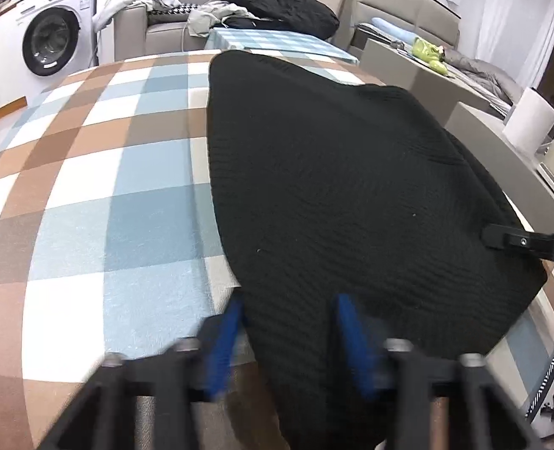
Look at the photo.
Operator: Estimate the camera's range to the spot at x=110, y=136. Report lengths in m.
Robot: 0.216 meters or so.
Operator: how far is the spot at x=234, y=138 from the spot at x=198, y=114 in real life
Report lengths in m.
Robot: ~0.099 meters
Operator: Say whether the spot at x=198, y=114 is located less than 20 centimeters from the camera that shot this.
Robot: No.
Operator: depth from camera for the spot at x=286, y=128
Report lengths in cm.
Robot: The camera is 20.8 centimeters from the spot at x=286, y=128.
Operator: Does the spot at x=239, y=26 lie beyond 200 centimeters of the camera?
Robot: No.
